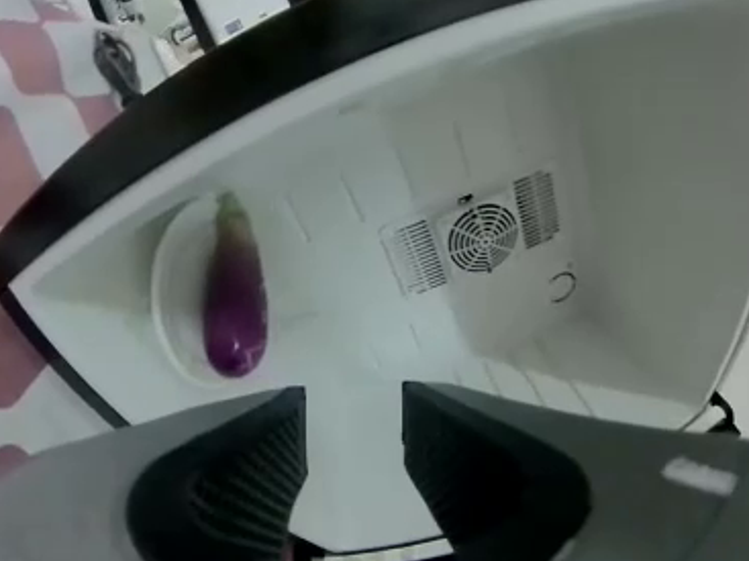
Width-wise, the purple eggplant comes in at 4.6 centimeters.
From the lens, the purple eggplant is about 22.9 centimeters away.
